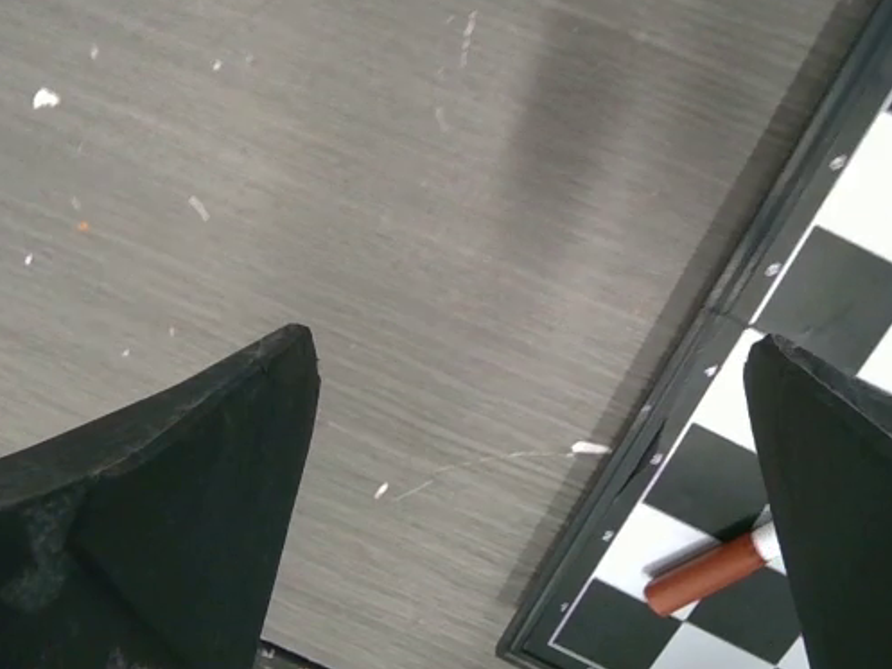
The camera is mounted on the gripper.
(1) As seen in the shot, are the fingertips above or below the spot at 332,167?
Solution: below
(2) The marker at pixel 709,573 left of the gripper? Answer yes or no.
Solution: no
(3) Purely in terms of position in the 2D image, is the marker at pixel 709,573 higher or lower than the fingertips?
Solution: lower
